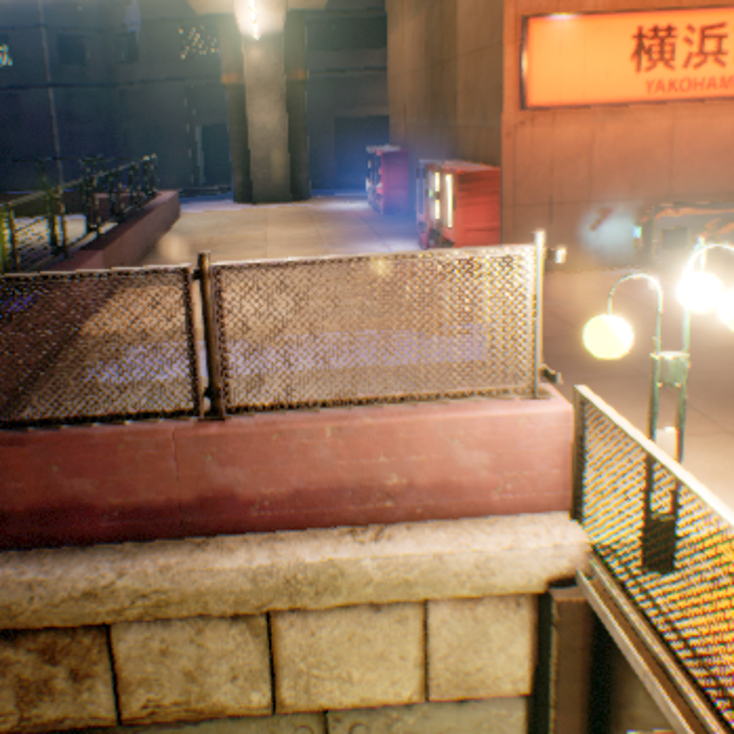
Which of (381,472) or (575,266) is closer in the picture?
(381,472)

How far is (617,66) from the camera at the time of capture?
1206 cm

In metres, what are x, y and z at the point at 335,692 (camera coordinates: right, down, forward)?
(-0.30, 2.48, 5.76)

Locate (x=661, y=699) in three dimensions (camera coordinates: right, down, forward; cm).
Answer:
(163, 183, 443)

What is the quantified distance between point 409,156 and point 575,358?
13.3 meters

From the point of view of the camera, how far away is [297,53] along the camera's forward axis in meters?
23.5

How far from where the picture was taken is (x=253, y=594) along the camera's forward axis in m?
5.15

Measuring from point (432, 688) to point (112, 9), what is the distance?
1487 inches

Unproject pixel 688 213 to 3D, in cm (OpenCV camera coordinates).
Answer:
(582, -293, 1278)

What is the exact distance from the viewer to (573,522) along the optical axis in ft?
18.3

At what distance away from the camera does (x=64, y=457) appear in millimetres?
4957

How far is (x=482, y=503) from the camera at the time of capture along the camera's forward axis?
5.58 metres

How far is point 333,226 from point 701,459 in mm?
14474

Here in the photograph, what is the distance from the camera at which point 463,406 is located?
5393 millimetres

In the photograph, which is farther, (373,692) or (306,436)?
(373,692)

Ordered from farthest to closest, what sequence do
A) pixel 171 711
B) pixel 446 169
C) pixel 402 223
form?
pixel 402 223, pixel 446 169, pixel 171 711

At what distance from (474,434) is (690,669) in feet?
6.09

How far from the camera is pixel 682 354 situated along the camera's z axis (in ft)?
15.1

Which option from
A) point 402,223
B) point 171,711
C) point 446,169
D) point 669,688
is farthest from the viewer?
point 402,223

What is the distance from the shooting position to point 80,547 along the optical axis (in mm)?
5190

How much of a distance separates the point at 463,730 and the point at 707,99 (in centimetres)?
1154

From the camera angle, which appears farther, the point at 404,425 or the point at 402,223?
the point at 402,223

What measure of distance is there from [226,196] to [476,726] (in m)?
29.0
